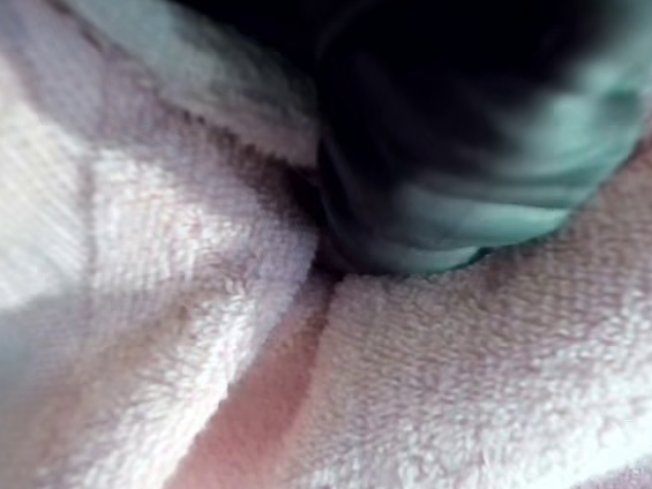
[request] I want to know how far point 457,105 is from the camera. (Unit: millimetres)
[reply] 53 millimetres
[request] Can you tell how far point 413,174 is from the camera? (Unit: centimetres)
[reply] 6.1 centimetres
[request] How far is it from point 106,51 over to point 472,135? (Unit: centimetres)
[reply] 7.7 centimetres
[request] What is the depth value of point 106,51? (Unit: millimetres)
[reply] 79 millimetres
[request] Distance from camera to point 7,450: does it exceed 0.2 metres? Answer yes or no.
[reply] no
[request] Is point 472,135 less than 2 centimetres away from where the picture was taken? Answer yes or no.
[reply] no
